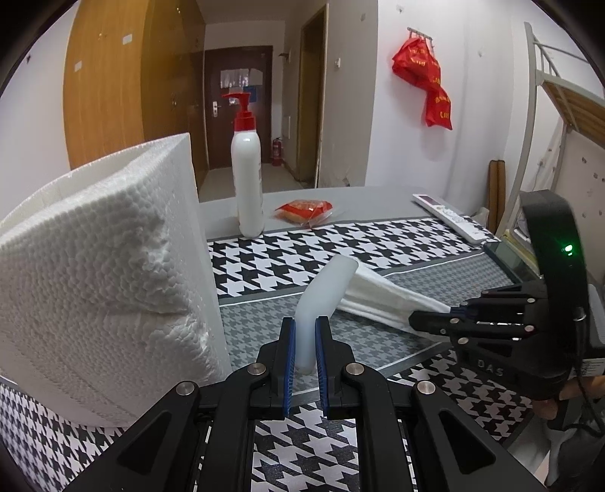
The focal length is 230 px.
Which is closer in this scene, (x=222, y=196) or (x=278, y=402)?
(x=278, y=402)

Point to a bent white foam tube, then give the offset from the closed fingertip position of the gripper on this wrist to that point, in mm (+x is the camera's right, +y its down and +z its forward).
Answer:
(324, 287), offset (12, -20, 7)

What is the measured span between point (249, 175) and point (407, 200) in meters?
0.36

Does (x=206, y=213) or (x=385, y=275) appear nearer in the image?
(x=385, y=275)

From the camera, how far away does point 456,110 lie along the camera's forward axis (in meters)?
1.11

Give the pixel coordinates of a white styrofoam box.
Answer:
(101, 265)

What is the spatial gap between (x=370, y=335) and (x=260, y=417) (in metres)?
0.16

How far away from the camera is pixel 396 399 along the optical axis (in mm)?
64

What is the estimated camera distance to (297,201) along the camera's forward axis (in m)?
0.38

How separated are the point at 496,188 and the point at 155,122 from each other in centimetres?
277.5

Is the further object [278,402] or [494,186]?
[494,186]

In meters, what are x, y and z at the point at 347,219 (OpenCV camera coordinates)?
(0.070, -0.071, 0.375)

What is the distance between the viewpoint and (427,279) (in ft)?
0.86

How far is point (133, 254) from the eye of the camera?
0.169 ft

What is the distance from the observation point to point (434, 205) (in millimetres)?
414

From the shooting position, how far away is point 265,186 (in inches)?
104.35

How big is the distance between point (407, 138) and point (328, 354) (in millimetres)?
1513

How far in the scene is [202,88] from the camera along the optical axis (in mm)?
2494

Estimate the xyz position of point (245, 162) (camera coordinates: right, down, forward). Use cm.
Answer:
(-7.2, -12.2, 25.8)
